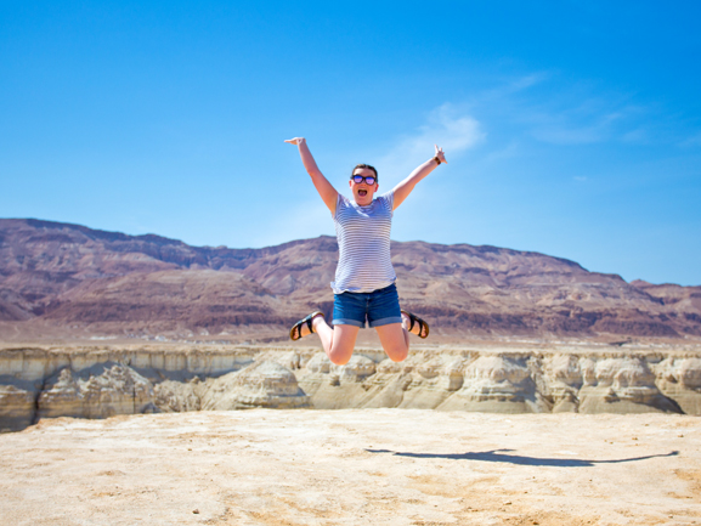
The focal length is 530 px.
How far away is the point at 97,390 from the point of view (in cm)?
2567

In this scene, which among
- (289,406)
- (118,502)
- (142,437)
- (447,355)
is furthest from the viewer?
(447,355)

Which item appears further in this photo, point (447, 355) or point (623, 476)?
point (447, 355)

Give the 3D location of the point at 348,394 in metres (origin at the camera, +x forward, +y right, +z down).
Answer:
(38.52, -0.16, 9.51)

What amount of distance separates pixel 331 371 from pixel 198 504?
37234 mm

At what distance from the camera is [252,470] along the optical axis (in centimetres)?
560

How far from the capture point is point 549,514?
13.6 feet

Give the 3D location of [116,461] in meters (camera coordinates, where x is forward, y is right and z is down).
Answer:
(6.01, -2.62, 2.21)

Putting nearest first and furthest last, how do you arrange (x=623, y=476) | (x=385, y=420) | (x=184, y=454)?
(x=623, y=476) → (x=184, y=454) → (x=385, y=420)

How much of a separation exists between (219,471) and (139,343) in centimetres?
7114

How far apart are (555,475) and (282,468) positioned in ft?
9.39

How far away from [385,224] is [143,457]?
394 cm

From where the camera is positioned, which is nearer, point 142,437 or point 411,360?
point 142,437

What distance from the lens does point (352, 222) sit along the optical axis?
5.75 metres

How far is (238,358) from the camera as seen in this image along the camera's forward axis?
1691 inches

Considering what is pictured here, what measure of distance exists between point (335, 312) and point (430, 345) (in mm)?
65542

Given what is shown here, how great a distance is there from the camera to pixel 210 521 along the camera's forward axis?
3884 millimetres

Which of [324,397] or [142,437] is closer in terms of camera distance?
[142,437]

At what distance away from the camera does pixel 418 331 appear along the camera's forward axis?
6.52m

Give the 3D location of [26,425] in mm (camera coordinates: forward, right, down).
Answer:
(22905, -13733, 6902)

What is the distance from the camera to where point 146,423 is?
35.7ft

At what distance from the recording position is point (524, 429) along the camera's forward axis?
8.89 meters

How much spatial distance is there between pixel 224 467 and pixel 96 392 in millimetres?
22917
